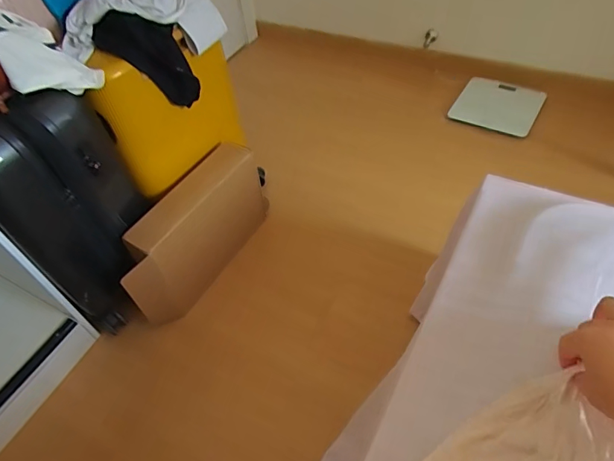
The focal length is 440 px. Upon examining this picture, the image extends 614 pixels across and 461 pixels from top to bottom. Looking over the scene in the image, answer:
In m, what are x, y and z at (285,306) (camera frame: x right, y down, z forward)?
(-0.057, 0.201, 1.163)

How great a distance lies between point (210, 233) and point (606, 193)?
1.118 metres

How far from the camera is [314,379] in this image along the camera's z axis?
3.813 feet

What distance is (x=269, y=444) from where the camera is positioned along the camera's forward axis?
3.631ft

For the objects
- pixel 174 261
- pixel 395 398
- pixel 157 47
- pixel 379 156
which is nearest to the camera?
pixel 395 398

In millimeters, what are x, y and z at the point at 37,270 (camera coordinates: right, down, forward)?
(-494, 73, 803)

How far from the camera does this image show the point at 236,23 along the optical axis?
69.33 inches

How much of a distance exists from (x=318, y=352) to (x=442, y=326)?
2.076ft

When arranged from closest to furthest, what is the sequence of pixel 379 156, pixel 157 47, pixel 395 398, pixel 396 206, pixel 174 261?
pixel 395 398, pixel 157 47, pixel 174 261, pixel 396 206, pixel 379 156

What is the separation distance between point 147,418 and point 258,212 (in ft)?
1.835

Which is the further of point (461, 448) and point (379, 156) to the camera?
point (379, 156)

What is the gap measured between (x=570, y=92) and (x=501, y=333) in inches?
49.76

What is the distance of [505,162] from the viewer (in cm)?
135.2

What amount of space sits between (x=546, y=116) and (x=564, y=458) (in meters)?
1.296

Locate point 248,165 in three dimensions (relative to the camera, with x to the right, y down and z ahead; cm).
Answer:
(-14.2, -15.8, 106.0)

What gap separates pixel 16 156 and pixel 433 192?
104.1 centimetres

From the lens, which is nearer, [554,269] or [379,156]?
[554,269]

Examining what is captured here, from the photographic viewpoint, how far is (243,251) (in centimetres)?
116.0

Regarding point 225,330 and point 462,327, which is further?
point 225,330

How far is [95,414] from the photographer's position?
0.950 m

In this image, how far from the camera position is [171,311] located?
1.016 m

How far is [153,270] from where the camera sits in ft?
2.979

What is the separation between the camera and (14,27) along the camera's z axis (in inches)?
26.52
